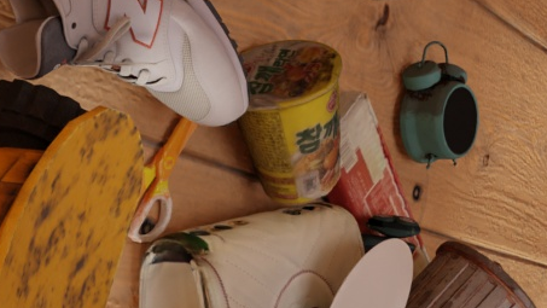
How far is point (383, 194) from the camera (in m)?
1.038
